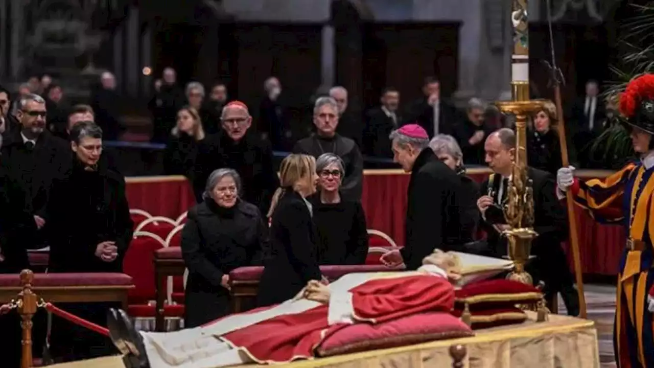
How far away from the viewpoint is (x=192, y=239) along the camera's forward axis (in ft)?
65.5

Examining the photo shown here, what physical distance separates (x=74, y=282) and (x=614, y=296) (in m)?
10.8

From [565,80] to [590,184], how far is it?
86.8 feet

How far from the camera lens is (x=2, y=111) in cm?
2223

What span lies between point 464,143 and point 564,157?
18372 mm

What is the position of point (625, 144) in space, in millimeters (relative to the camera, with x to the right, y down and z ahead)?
(2365, -310, 25687)

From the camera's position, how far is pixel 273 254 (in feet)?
58.5

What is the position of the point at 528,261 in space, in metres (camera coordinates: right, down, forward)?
(1.00, 0.39, 16.14)

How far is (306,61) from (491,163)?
2800cm

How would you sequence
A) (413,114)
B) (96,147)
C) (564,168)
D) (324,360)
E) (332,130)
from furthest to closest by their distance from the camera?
1. (413,114)
2. (332,130)
3. (96,147)
4. (564,168)
5. (324,360)

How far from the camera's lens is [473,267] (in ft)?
50.9

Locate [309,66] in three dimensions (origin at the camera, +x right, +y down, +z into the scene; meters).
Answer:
(-0.25, -1.72, 47.28)

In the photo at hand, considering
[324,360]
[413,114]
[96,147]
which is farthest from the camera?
[413,114]

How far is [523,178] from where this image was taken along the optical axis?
15.9 m

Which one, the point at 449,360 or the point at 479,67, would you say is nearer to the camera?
the point at 449,360

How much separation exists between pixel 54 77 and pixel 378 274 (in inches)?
1304

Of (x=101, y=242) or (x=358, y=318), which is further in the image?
(x=101, y=242)

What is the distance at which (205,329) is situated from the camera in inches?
579

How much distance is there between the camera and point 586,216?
29500mm

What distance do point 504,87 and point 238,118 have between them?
69.8 ft

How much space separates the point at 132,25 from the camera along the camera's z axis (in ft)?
163

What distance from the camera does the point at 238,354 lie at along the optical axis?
13875mm
